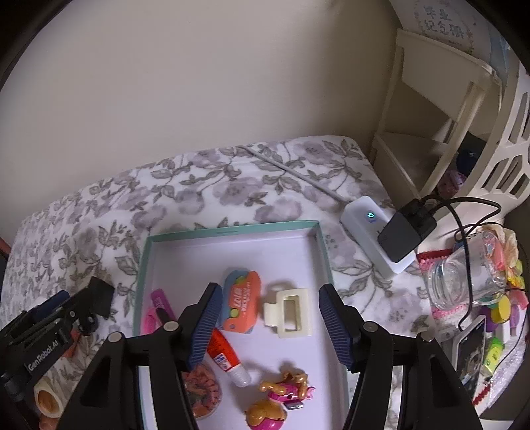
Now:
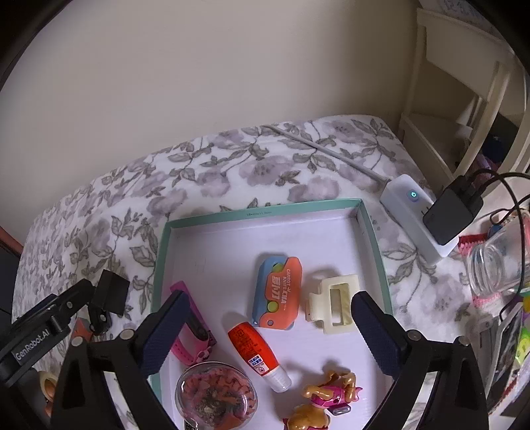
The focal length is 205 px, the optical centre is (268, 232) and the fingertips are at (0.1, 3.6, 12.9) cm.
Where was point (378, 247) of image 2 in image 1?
[330, 265]
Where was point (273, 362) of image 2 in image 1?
[235, 360]
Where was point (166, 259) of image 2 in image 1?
[147, 269]
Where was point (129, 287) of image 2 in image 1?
[114, 292]
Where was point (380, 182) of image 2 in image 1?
[342, 203]
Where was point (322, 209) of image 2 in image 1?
[283, 229]
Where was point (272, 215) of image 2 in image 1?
[239, 233]
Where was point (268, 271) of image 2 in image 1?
[231, 283]
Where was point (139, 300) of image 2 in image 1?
[123, 304]
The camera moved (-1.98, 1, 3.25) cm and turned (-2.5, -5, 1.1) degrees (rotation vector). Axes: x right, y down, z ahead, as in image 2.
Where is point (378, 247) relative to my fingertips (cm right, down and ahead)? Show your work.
Same point in image 1: (330, 265)
Lens distortion: too large to triangulate
Estimated depth ≈ 17.3 cm
Right of the camera ≈ 10.4 cm
Down from the camera ≈ 1.4 cm
From the fingertips = (right, down, depth) − fingertips = (10.4, 1.4, 17.3) − (0.1, 3.6, 12.9) = (10.3, -2.2, 4.4) cm
Between the fingers? no
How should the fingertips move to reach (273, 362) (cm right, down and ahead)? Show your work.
Same point in image 1: (235, 360)
Lens distortion: too large to triangulate
Estimated depth ≈ 14.9 cm
Right of the camera ≈ 0.4 cm
Down from the camera ≈ 11.0 cm
From the fingertips = (right, down, depth) − fingertips = (0.4, 11.0, 14.9) − (0.1, 3.6, 12.9) = (0.3, 7.4, 2.0) cm
Between the fingers? no
